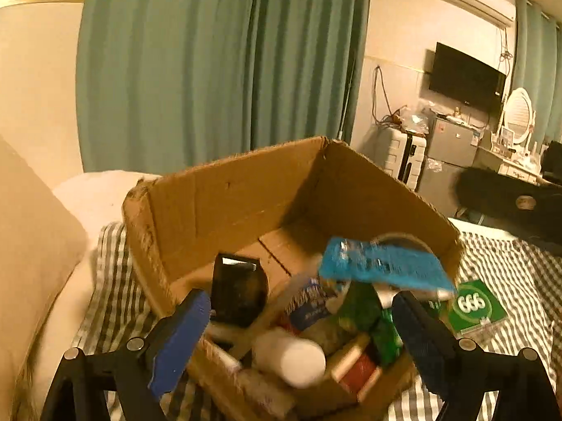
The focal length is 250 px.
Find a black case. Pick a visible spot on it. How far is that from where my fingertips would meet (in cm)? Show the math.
Where the fingertips would meet: pixel (300, 288), depth ≈ 13.1 cm
Black case: pixel (238, 292), depth ≈ 22.7 cm
Forward = object depth − fingertip depth = 22.7 − 13.1 = 9.6 cm
Right of the fingertips ≈ -5.8 cm
Down from the fingertips ≈ 3.1 cm
Total distance = √(forward² + right² + down²) = √(9.6² + (-5.8)² + 3.1²) = 11.6 cm
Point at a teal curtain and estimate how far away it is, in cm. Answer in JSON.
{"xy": [220, 50], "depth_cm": 133.0}
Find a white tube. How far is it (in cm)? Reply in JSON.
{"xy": [290, 353], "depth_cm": 14.6}
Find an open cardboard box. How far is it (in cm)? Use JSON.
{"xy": [236, 205], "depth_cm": 27.5}
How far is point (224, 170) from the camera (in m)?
0.23
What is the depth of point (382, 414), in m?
0.10
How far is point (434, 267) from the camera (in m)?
0.16
